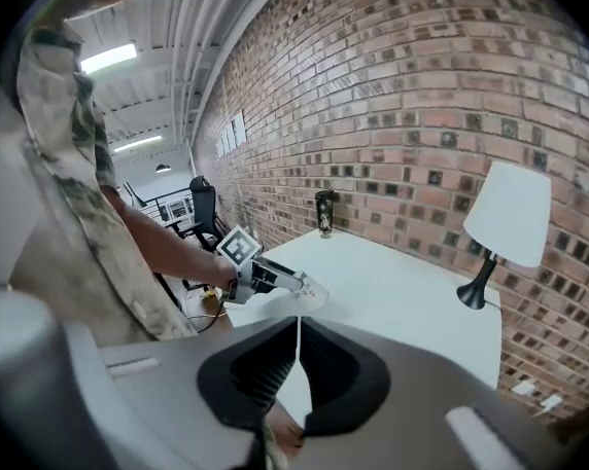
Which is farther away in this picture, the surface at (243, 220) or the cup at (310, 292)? The surface at (243, 220)
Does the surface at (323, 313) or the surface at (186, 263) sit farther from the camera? The surface at (323, 313)
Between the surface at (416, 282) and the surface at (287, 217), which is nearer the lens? The surface at (416, 282)
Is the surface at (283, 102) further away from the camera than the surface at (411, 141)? Yes
